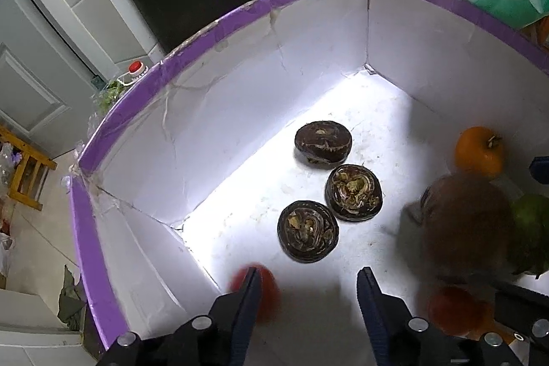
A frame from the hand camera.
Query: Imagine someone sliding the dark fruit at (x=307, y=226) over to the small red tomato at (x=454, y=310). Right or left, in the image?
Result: right
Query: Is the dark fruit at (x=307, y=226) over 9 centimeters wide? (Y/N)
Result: N
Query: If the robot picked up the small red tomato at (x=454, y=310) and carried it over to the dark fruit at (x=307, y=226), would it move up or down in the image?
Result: up
